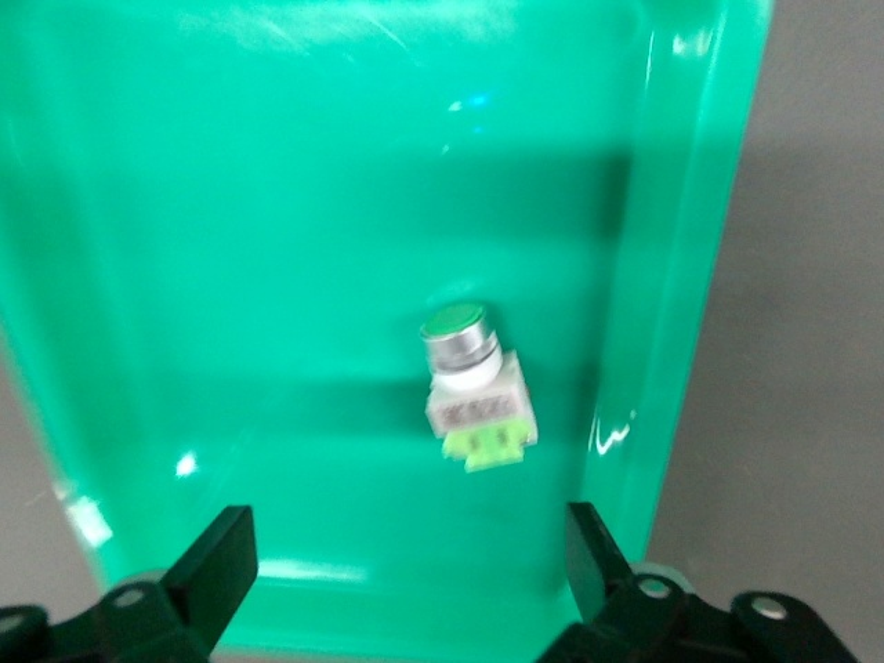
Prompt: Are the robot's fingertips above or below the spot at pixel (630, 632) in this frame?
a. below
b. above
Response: b

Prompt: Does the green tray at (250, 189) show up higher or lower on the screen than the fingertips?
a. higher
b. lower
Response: a

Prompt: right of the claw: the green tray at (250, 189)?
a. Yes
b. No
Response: b

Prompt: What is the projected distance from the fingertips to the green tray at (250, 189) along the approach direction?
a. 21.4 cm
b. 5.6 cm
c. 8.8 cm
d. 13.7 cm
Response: b

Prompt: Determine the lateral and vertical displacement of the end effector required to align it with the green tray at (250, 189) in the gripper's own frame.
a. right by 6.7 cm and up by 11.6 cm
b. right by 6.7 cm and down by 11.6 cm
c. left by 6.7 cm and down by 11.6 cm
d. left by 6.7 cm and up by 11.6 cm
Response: d

